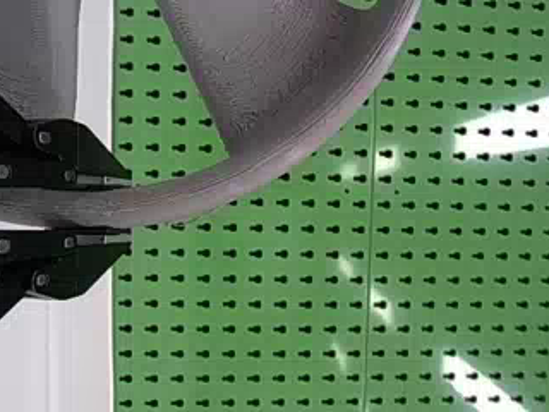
So how far away from us is the spot at (193, 248) in this picture in centimeters?

71.1 centimeters.

distance camera the spot at (476, 260)
[centimeters]

73.0 centimeters.

How distant is the spot at (331, 143) from the spot at (428, 368) in centimeters?

48.6 centimeters.

Camera distance of the spot at (268, 224) in centimeters?

71.5 centimeters.

